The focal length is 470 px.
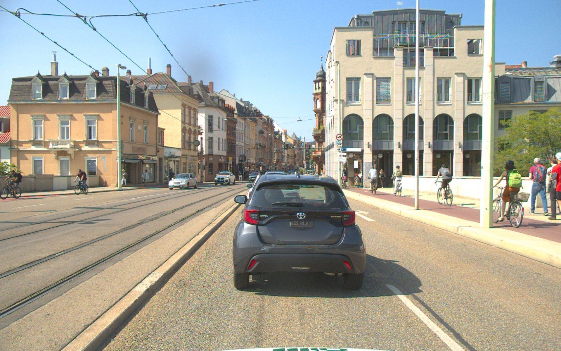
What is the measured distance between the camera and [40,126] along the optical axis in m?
47.8

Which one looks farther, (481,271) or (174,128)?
(174,128)

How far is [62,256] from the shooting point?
8205 millimetres

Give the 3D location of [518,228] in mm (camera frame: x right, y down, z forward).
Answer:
(5782, 1318, 11701)

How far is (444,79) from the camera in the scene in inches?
1771

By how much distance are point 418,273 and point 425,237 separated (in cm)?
432

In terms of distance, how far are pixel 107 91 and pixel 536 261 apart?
45.4m

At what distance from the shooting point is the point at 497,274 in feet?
24.5

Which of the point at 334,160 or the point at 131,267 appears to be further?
the point at 334,160

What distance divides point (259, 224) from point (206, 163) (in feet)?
223

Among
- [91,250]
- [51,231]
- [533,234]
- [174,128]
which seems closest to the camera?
[91,250]

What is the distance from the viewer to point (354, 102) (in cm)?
4520

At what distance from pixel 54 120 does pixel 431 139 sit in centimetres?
3731

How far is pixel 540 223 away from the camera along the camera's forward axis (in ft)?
42.1

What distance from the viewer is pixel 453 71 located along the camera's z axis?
44673mm

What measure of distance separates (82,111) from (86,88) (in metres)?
2.25

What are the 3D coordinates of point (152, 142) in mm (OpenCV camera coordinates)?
(-15809, -3496, 56387)

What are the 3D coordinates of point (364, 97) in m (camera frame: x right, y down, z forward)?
(7.60, -6.81, 44.96)

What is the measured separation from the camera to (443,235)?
12.0 meters

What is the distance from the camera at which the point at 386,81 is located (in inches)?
1771

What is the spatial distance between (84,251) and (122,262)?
5.19ft

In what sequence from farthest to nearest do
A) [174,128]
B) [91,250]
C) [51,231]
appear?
[174,128] → [51,231] → [91,250]

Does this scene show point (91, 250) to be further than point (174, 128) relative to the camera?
No
